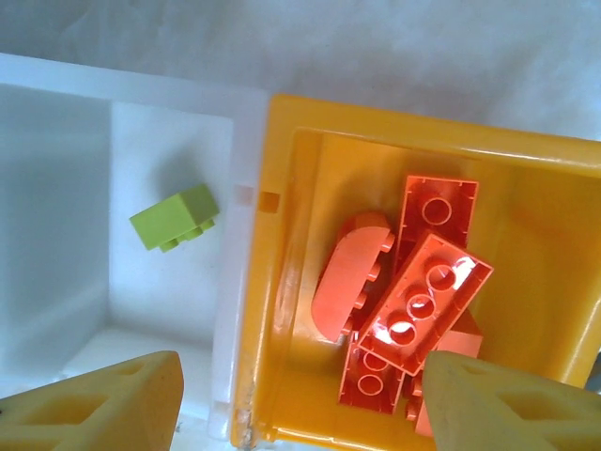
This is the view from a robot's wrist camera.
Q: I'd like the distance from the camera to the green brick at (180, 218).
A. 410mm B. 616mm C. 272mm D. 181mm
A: D
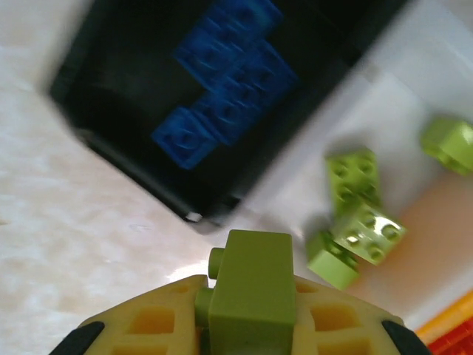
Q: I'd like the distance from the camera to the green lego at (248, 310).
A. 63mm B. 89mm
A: A
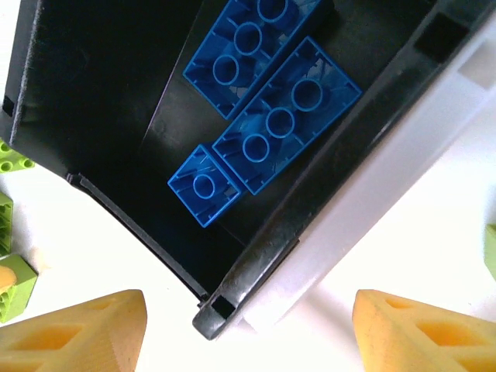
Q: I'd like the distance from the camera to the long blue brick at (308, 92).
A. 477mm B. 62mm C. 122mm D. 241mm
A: C
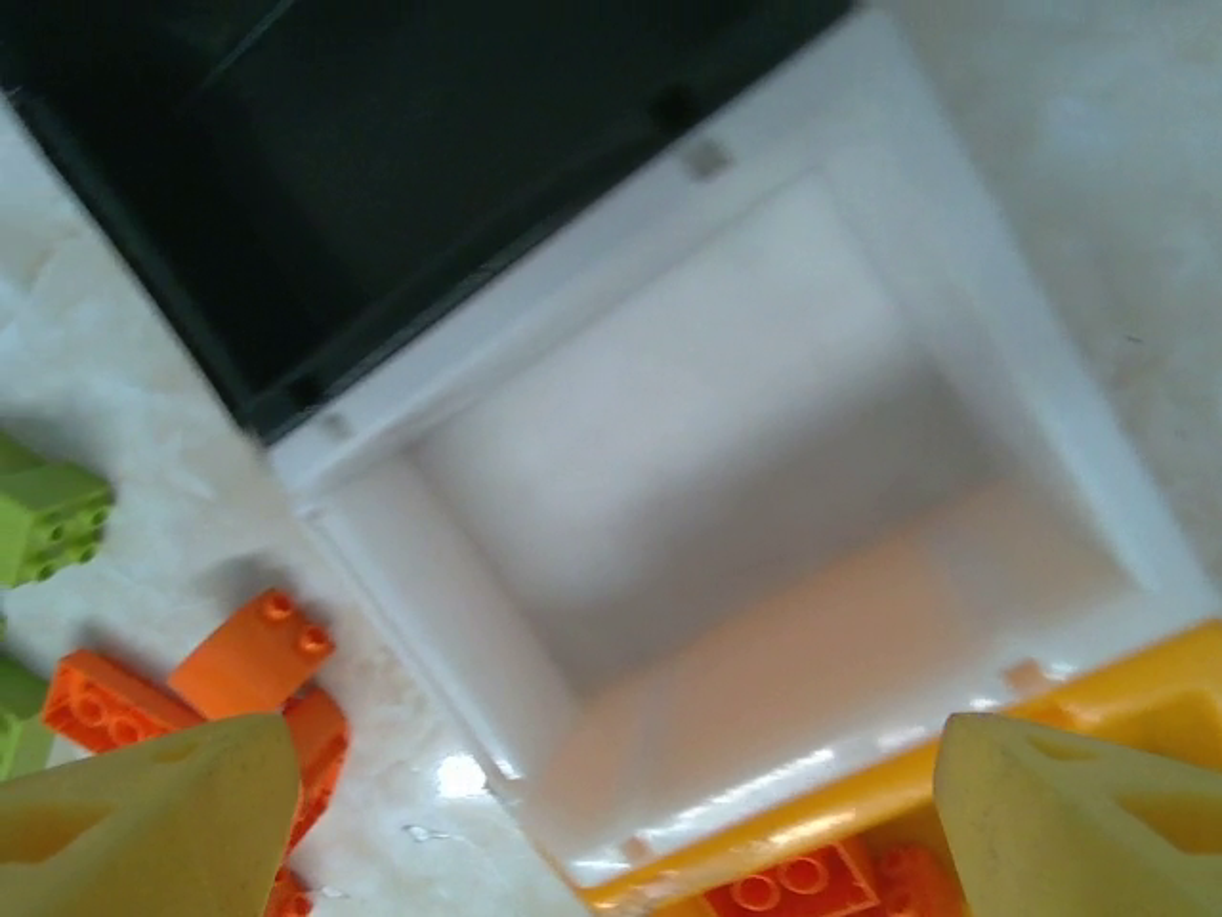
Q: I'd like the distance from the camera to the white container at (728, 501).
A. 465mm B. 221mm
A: B
